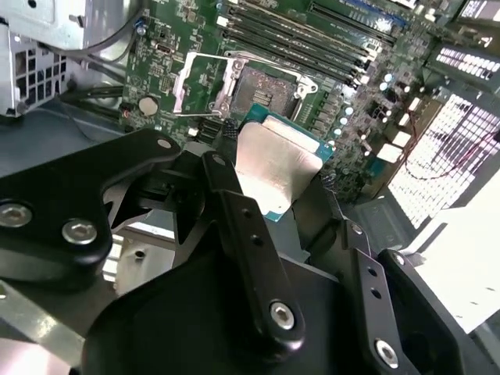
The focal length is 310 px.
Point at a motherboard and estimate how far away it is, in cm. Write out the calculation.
Position in the image: (333, 66)
Opposite edges: (142, 26), (403, 110)
Size in pixels = √((403 − 142)² + (110 − 26)²) = 274 px
True size ≈ 28.2 cm
Depth = focal length × true size / size in pixels = 310 × 28.2 / 274 = 31.9 cm
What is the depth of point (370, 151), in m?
0.360
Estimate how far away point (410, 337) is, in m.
0.090
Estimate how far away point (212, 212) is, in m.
0.090
